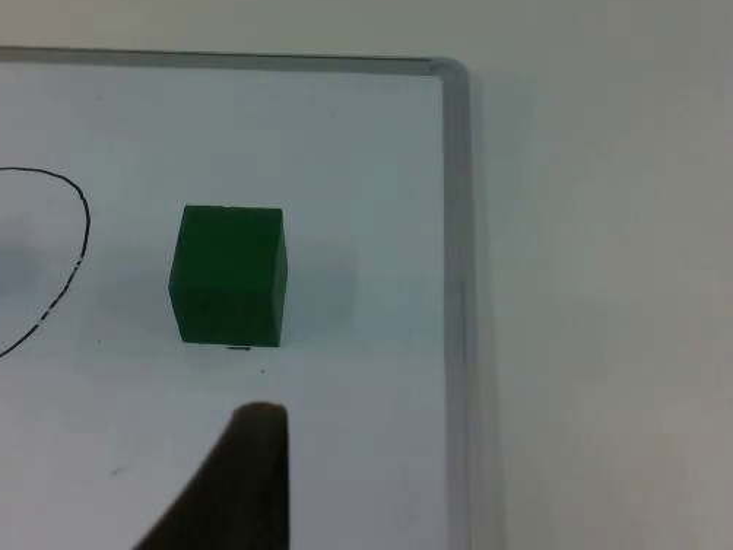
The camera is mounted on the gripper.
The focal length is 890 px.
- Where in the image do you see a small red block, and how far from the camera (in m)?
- I don't see any small red block in this image.
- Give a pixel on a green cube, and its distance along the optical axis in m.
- (228,276), 0.398 m
